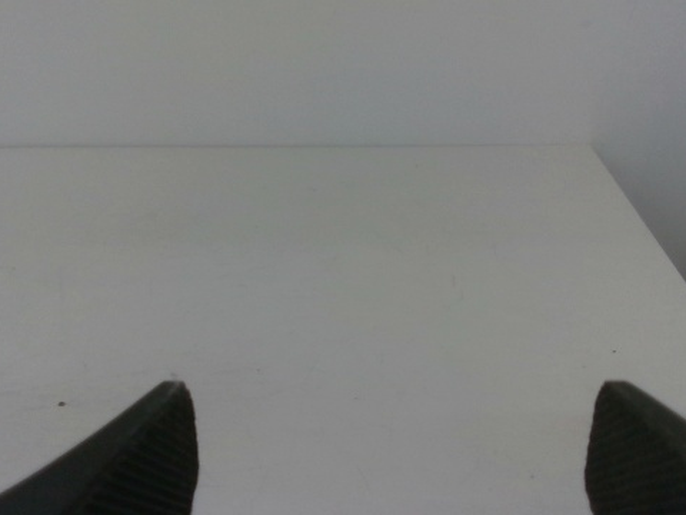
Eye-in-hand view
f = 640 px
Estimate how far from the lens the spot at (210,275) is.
0.442 metres
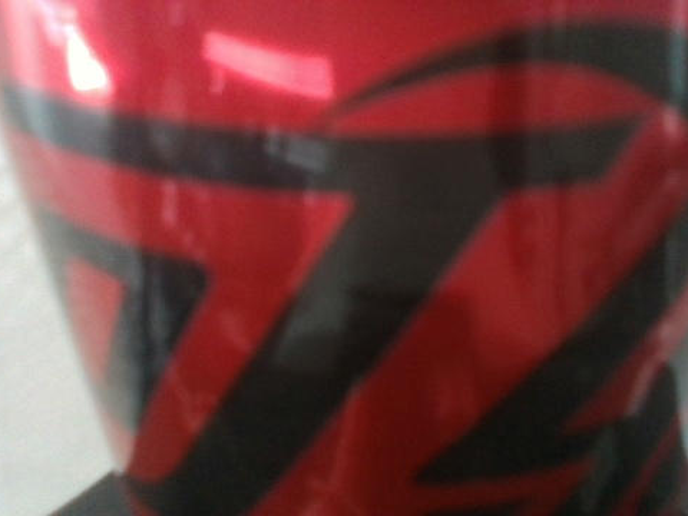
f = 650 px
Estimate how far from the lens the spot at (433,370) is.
0.132 metres
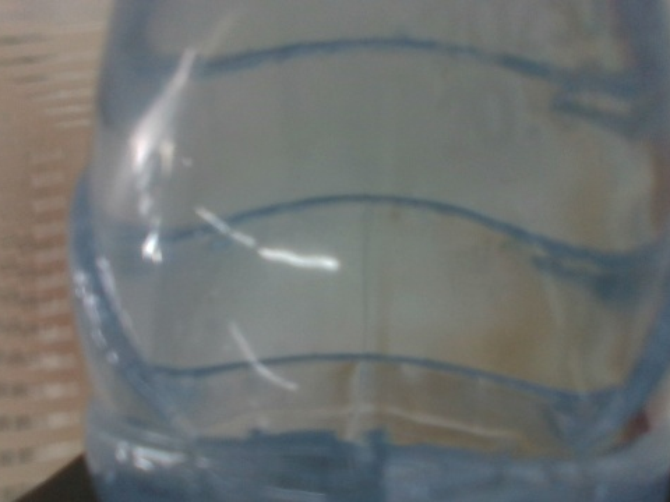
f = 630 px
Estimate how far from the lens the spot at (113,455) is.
0.085 metres
